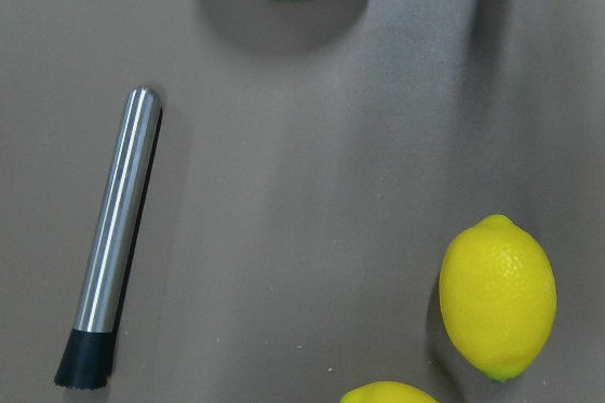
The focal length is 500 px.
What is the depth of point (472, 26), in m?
0.364
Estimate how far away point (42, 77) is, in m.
0.391
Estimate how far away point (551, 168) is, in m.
0.338
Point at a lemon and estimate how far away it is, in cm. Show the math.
Pixel: (498, 301)
Edges: (453, 340), (542, 251)
Apparent size = √((542 − 453)² + (340 − 251)²) = 126 px
Physical size ≈ 7.1 cm
Depth = focal length × physical size ÷ apparent size = 500 × 7.1 ÷ 126 = 28.2 cm
